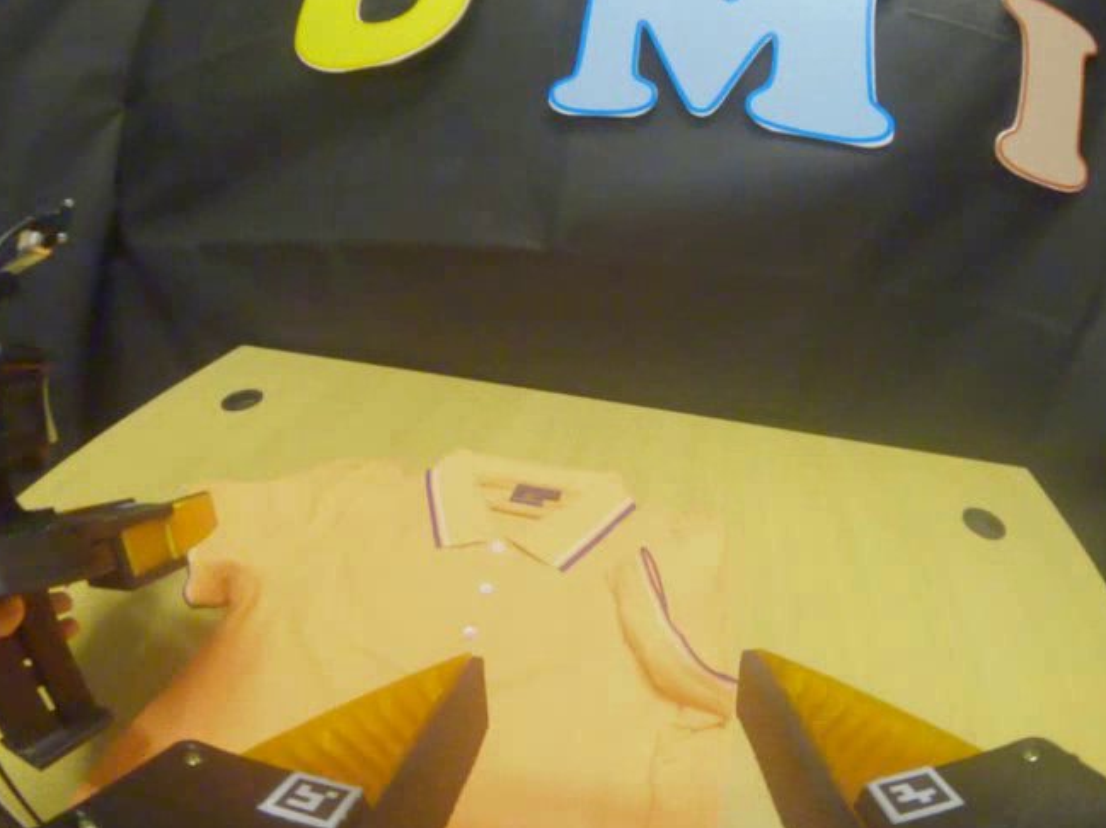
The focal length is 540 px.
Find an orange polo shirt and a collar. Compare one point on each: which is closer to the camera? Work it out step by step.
Orange polo shirt: at (377, 566), depth: about 34.4 cm
Collar: at (581, 498), depth: about 43.0 cm
Comparison: 34.4 < 43.0
Closer to the camera: orange polo shirt
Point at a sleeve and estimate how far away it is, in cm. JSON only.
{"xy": [672, 617], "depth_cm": 31.0}
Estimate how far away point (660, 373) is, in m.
0.60
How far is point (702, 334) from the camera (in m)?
0.57
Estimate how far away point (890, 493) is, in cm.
49.2
